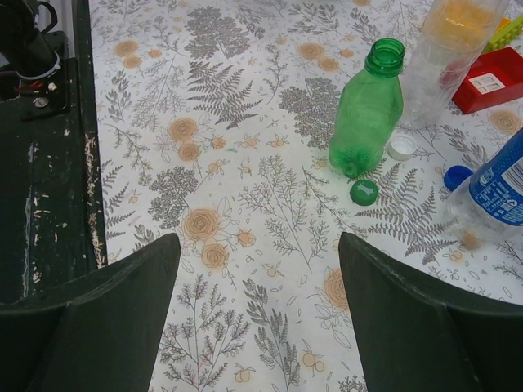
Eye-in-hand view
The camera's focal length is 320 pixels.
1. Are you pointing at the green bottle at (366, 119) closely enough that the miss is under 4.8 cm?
No
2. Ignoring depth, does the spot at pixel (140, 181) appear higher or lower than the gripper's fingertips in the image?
Higher
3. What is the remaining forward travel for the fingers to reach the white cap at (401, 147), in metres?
0.223 m
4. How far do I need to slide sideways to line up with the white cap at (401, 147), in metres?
Right by 0.173 m
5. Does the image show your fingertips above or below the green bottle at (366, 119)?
Below
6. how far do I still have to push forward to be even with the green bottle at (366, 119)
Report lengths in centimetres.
16.8 cm
